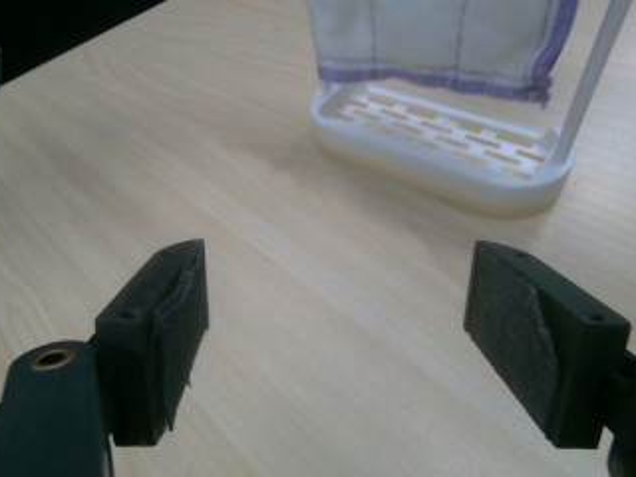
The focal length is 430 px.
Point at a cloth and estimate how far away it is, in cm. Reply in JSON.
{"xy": [477, 46], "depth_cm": 19.6}
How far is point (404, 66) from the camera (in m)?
0.219
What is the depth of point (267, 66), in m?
0.389
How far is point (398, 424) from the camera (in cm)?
18.4
